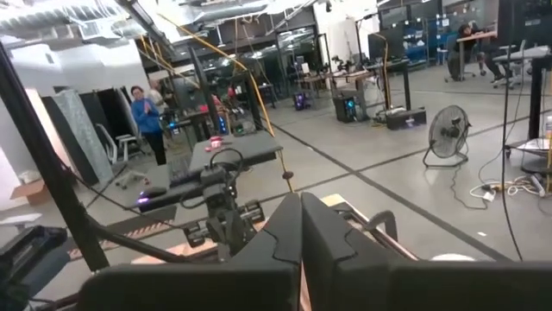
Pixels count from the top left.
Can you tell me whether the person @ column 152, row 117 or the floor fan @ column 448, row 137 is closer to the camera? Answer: floor fan
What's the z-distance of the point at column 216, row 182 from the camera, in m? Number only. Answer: 0.67
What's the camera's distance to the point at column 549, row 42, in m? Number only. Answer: 2.19
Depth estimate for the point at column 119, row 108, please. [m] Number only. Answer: 5.06
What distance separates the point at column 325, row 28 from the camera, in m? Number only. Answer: 5.51
